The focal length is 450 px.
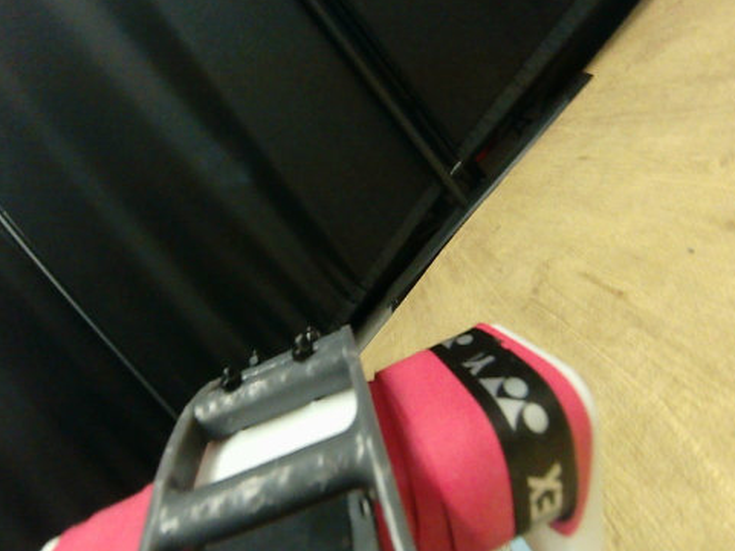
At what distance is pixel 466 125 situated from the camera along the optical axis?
670 millimetres

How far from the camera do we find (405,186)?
67.4 cm

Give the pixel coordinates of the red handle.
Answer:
[454,431]

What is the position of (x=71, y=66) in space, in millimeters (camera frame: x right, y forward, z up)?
(-398, 566, 282)

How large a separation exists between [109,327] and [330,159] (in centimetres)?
41.0

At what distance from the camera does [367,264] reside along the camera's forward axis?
0.683 m

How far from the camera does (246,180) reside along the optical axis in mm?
634

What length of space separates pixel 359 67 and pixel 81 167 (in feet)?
1.346

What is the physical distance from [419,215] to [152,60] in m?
0.430

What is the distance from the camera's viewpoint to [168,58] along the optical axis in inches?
23.15

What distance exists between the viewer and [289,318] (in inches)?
26.81

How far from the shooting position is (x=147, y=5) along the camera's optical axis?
571mm

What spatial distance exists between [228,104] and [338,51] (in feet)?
0.552

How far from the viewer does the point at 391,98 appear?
0.646 m

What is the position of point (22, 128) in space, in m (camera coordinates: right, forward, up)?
(-0.468, 0.563, 0.200)
